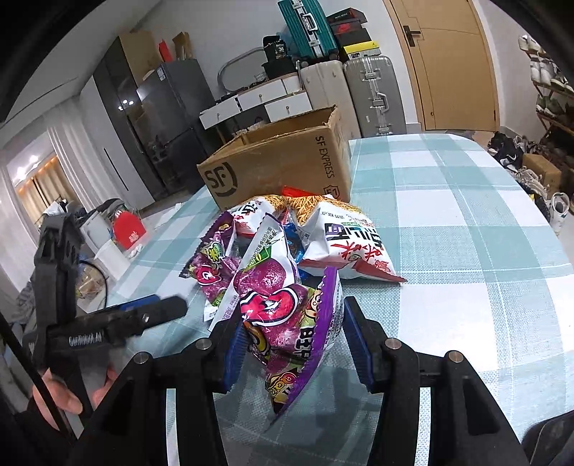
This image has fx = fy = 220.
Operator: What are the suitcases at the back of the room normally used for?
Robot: They are normally used for carrying clothes and belongings when travelling.
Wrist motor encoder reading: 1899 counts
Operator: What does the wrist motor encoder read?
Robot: The wrist motor encoder reads 1899 counts.
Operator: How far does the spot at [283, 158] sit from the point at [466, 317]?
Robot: ~25.7cm
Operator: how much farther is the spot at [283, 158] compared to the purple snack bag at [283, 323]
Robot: ~15.4cm
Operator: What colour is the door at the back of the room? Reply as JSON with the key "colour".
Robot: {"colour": "light brown"}
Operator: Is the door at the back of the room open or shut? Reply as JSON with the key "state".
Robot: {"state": "shut"}
